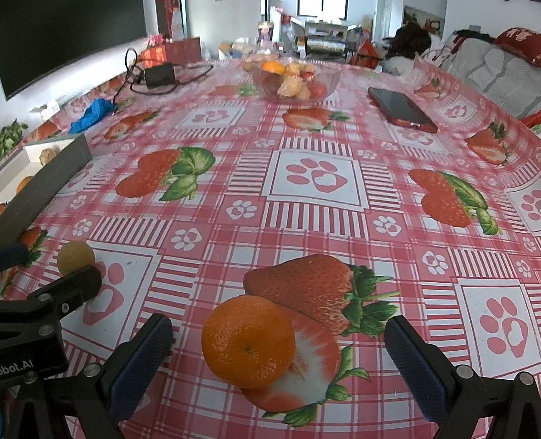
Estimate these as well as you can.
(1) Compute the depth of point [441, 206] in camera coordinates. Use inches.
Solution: That's 6.7 inches.
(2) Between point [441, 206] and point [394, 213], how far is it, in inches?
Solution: Straight line: 2.0 inches.
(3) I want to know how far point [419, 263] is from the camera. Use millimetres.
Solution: It's about 133 millimetres away.
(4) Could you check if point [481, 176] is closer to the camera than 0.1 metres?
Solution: no
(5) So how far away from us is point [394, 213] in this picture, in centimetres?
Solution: Somewhere near 16.4 centimetres.
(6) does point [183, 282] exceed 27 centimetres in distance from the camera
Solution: no
